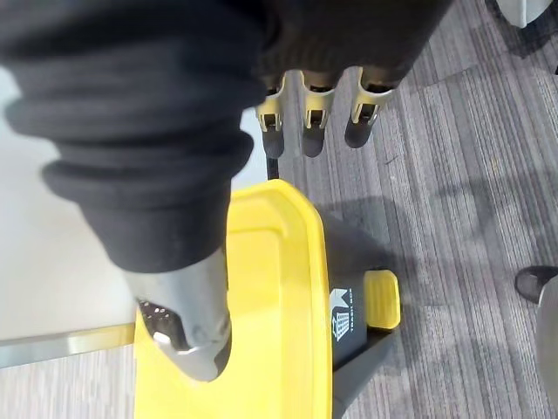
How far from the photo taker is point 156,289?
0.204 ft

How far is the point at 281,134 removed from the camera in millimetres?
156

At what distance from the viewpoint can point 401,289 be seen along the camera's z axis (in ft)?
1.95

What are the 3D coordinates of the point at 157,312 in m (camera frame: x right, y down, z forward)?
(-0.029, 0.023, 0.066)

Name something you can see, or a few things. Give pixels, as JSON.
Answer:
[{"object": "trash can", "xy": [354, 361]}]

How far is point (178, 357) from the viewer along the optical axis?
0.244 feet

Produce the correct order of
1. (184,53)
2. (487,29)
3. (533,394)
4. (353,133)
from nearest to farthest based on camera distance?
(184,53), (353,133), (533,394), (487,29)

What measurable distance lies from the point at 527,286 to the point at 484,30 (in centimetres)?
55.8

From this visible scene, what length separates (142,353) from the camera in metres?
0.40

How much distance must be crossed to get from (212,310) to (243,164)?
39mm

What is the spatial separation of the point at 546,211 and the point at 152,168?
2.205ft

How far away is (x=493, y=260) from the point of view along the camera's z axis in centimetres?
50.5

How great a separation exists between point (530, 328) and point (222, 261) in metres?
0.63

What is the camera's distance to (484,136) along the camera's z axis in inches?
21.74

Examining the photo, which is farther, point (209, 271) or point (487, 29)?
point (487, 29)

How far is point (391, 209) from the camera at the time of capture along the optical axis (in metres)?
0.64

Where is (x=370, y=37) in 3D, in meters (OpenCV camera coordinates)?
(0.023, -0.043, 0.061)

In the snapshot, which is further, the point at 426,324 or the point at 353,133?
the point at 426,324
